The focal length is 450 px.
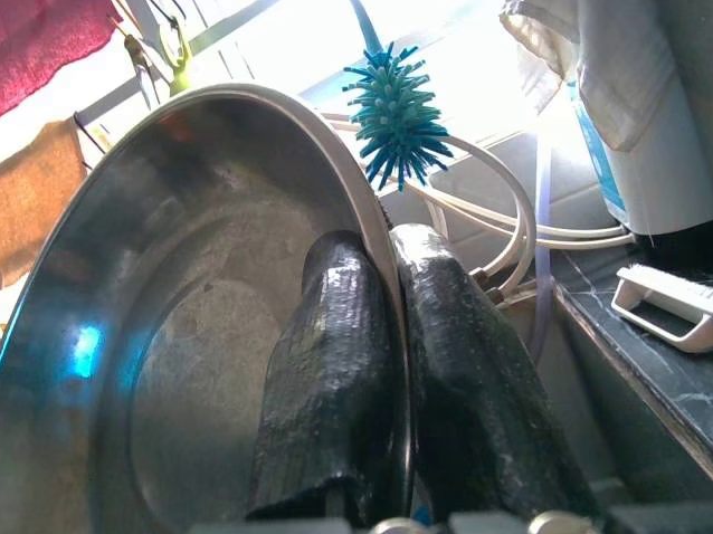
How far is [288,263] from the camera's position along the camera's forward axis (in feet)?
0.485

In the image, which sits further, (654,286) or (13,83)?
(13,83)

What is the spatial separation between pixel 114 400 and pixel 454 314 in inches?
6.72

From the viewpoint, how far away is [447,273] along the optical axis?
0.234 feet

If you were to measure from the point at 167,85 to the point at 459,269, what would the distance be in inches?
19.58

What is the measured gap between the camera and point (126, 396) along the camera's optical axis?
181 millimetres

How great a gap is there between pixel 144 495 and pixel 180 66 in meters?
0.439

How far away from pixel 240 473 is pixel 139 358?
0.075 metres

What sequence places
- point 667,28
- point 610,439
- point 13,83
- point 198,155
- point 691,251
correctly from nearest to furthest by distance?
point 198,155
point 667,28
point 691,251
point 610,439
point 13,83

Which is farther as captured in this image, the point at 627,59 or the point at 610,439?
the point at 610,439

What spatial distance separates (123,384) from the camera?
18.3 cm

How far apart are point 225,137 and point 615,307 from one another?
303mm

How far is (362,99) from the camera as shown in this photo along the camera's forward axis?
283 mm

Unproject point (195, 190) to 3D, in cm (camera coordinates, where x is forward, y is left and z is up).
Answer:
(17.2, 6.3, 3.0)

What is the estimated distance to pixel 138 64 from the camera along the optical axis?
47.2 cm

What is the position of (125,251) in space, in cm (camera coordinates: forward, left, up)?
(18.5, 9.7, 0.6)

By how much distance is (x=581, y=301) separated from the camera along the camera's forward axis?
37.3cm

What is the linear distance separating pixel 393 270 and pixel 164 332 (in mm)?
133

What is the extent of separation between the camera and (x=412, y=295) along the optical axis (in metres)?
0.071

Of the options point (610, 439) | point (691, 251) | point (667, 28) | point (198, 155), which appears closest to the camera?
point (198, 155)

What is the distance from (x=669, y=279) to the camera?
11.44 inches

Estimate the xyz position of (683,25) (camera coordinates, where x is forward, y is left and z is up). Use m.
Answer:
(0.261, -0.195, 0.144)
